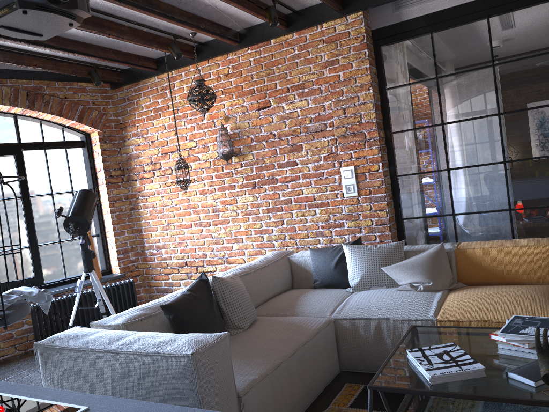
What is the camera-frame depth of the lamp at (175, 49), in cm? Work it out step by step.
Edges: (170, 42), (178, 59)
True span across the view ≈ 17.1 cm
Apparent span = √((178 - 170)² + (59 - 42)²) = 19 px
Focal length ≈ 480 px
Distance = focal length · true span / apparent span = 480 · 17.1 / 19 = 432.0 cm
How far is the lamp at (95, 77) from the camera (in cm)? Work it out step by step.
Edges: (93, 65), (101, 84)
True span across the view ≈ 21.5 cm
Apparent span = √((101 - 93)² + (84 - 65)²) = 21 px
Distance = focal length · true span / apparent span = 480 · 21.5 / 21 = 491.4 cm
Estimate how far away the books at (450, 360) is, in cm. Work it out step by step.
Edges: (407, 349), (485, 375)
True span across the view ≈ 34.8 cm
Apparent span = √((485 - 407)² + (375 - 349)²) = 82 px
Distance = focal length · true span / apparent span = 480 · 34.8 / 82 = 203.7 cm
